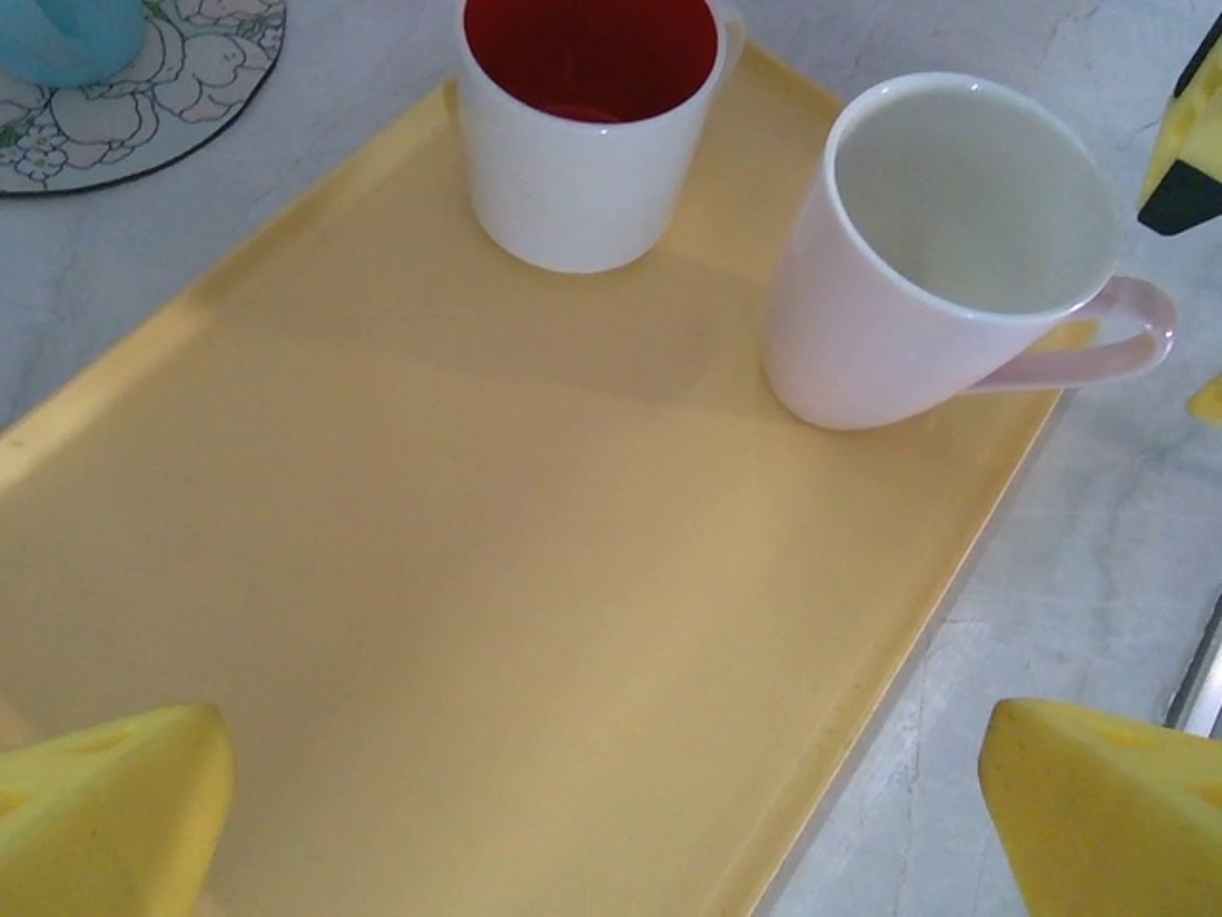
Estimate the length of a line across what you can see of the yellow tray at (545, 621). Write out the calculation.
True span ≈ 27.8 cm
Edges: (266, 231), (774, 869)
Span in pixels = √((774 - 266)² + (869 - 231)²) = 816 px
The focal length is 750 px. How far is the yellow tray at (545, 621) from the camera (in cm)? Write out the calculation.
Depth = focal length · true span / span in pixels = 750 · 27.8 / 816 = 25.6 cm
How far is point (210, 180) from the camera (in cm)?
29.3
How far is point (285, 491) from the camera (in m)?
0.251
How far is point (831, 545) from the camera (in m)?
0.265
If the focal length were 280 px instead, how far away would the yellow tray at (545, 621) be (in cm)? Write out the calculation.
Depth = focal length · true span / span in pixels = 280 · 27.8 / 816 = 9.5 cm
